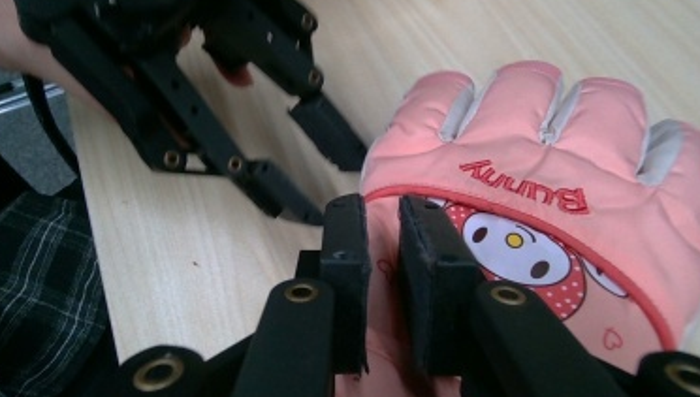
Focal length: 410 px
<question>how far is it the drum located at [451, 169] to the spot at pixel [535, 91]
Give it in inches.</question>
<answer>No drum in view</answer>
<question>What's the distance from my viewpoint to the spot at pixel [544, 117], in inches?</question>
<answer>About 5.5 inches</answer>
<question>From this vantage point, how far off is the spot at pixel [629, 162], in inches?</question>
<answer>About 4.8 inches</answer>
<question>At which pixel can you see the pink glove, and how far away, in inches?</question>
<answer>[552, 206], 4.2 inches</answer>
